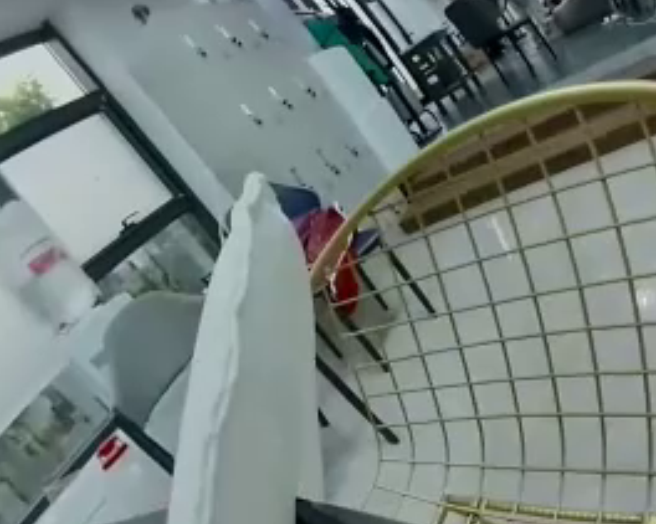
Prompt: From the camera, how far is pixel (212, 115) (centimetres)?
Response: 182.2 centimetres

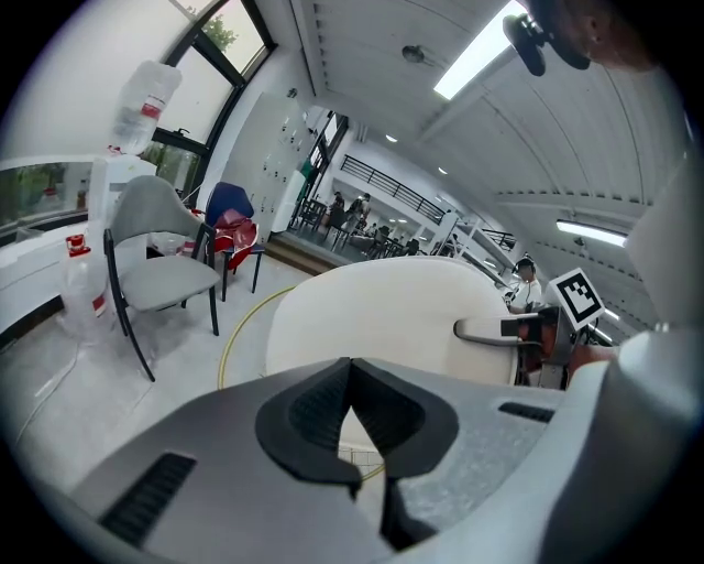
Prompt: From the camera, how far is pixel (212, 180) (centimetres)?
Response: 131.4 centimetres

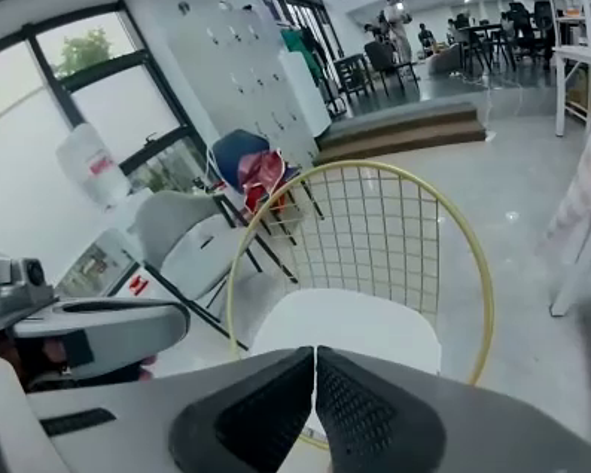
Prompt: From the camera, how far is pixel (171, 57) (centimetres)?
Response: 152.2 centimetres

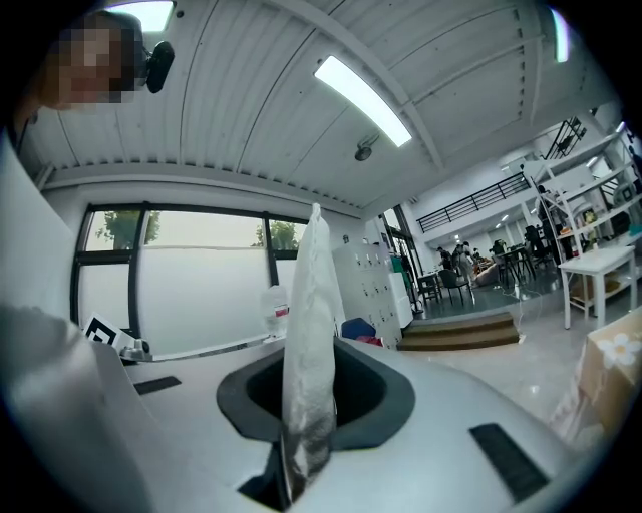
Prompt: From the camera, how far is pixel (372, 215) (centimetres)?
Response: 318.8 centimetres

